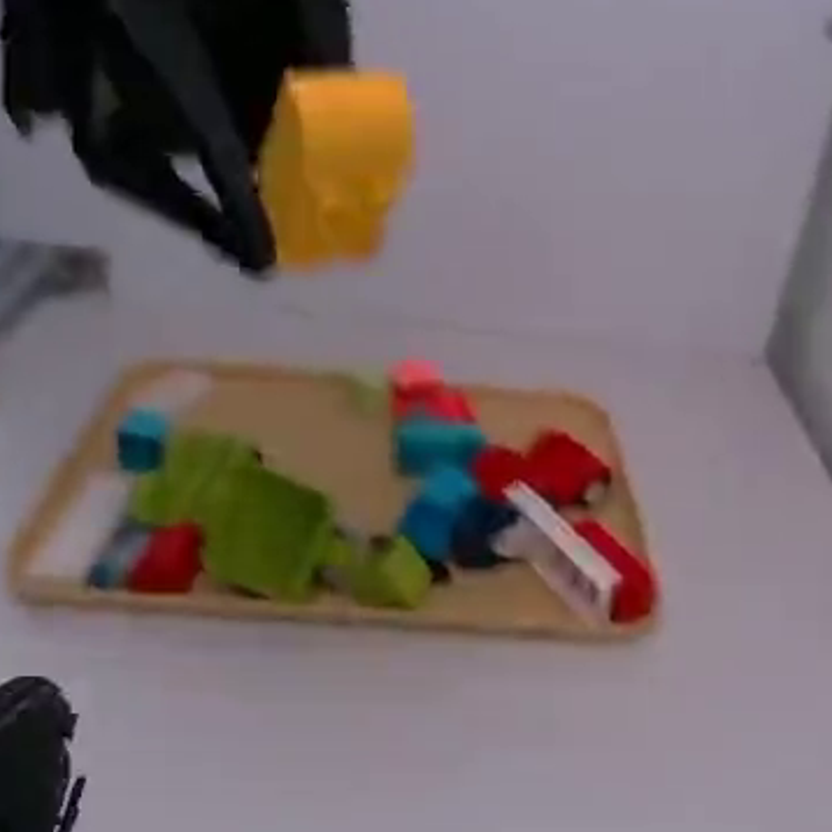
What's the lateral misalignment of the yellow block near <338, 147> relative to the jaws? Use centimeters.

left by 3.9 cm

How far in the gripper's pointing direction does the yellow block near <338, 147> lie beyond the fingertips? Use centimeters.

roughly 14.3 cm

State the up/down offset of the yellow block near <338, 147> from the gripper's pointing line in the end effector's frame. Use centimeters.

up by 3.1 cm

